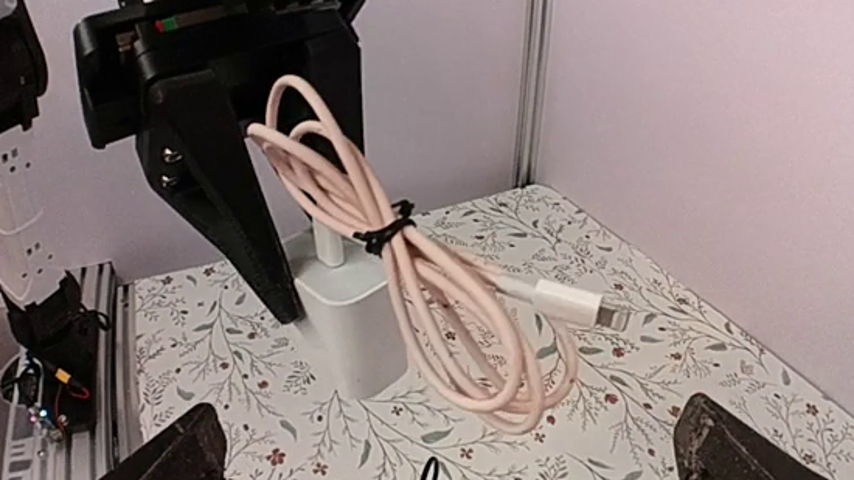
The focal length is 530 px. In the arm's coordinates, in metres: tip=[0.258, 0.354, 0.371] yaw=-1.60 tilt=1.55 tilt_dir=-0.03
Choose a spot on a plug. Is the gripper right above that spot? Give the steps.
Plug: pixel (345, 320)
Where the gripper would land: below the image
Offset right in the image ~ -0.028 m
Offset up in the image ~ 0.048 m
Image right, in the arm's axes = (cos(yaw), sin(yaw)) = (cos(-1.60), sin(-1.60)) = (-0.029, -1.000)
Image up, in the arm's axes = (-sin(yaw), cos(yaw)) = (1.000, -0.029)
Move = offset right * image right + offset up * image up = -0.028 * (-0.029, -1.000) + 0.048 * (1.000, -0.029) = (0.049, 0.027) m
Target = tip + move = (0.258, 0.354) + (0.049, 0.027) = (0.307, 0.381) m
Length of the move = sqrt(0.049**2 + 0.027**2) = 0.056 m
Lined up (within 0.02 m)? 0.056 >= 0.02, so no
